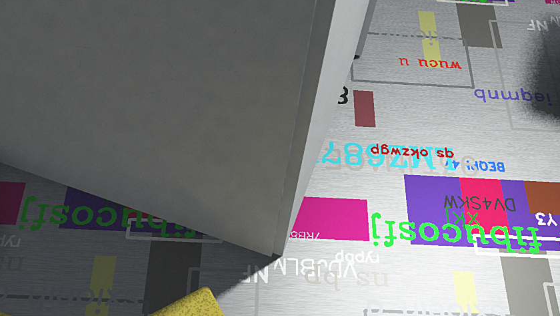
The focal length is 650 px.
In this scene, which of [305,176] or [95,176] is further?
[95,176]

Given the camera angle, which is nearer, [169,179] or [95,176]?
[169,179]

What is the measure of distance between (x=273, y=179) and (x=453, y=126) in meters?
0.238

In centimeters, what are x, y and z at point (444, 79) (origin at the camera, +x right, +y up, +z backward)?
(15.1, 7.2, -59.6)

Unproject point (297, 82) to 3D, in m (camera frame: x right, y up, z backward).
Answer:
(0.008, 0.036, -0.310)

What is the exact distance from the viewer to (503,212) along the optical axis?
529mm

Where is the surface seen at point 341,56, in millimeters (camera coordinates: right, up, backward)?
(39, 64, -410)

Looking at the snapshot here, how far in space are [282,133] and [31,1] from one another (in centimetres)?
14.5

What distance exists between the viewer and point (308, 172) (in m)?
0.470

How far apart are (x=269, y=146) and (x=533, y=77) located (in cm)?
34.9

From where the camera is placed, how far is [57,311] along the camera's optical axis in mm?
459

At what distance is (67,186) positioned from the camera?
0.510m

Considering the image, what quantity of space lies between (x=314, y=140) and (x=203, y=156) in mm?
74

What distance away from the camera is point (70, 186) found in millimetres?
510

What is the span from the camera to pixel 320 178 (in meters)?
0.531

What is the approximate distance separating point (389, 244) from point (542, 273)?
120 mm

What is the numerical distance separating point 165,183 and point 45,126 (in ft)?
0.290

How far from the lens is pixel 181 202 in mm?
465

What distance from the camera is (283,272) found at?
0.487 metres

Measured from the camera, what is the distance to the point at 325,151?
0.545 metres
